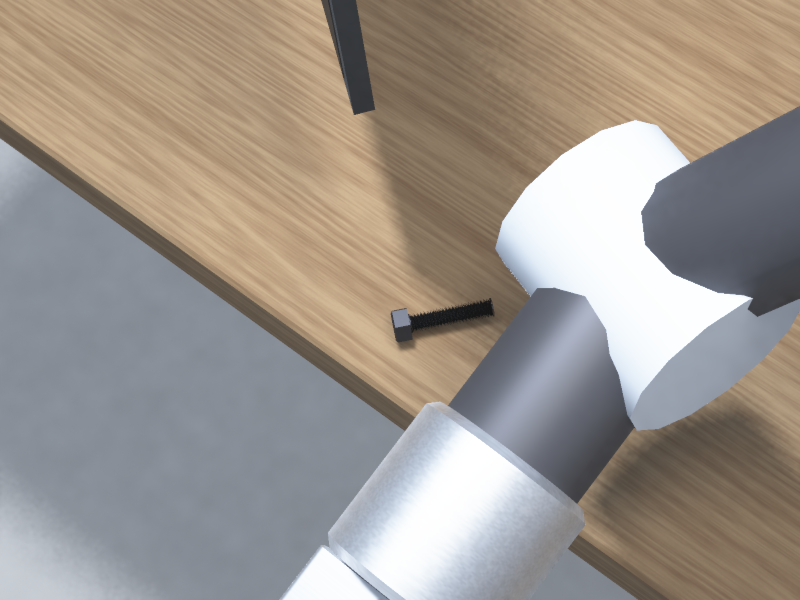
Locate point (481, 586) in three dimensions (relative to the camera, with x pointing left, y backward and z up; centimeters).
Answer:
(-2.4, -52.1, -8.3)

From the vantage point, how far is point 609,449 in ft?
1.772

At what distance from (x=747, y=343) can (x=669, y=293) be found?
0.042 metres

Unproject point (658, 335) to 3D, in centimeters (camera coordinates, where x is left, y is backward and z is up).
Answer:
(-7.5, -51.8, -1.0)

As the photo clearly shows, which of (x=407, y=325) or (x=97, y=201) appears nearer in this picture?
(x=407, y=325)

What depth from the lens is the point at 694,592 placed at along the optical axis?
665 millimetres

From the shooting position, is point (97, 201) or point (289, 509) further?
point (289, 509)

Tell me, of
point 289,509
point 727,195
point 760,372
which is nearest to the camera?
point 727,195

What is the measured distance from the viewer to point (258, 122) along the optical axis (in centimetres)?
77.3

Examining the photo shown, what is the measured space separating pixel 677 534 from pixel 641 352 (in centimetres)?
17.4

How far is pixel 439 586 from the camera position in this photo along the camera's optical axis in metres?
0.518

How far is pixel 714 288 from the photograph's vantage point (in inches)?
20.32

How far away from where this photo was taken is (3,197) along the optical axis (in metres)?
1.735

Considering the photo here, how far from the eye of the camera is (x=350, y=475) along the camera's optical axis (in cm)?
157.8

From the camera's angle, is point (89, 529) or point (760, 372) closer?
point (760, 372)

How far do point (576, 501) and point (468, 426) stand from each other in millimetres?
43

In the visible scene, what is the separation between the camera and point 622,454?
69.2 cm

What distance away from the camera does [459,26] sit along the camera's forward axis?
78.6 centimetres

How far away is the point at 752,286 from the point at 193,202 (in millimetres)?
312

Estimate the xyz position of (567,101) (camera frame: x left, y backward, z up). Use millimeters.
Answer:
(-71, -764, 84)

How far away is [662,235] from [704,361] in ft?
0.139

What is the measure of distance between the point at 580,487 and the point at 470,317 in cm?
18.5

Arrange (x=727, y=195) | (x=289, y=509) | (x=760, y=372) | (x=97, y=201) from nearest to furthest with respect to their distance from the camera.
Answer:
1. (x=727, y=195)
2. (x=760, y=372)
3. (x=97, y=201)
4. (x=289, y=509)
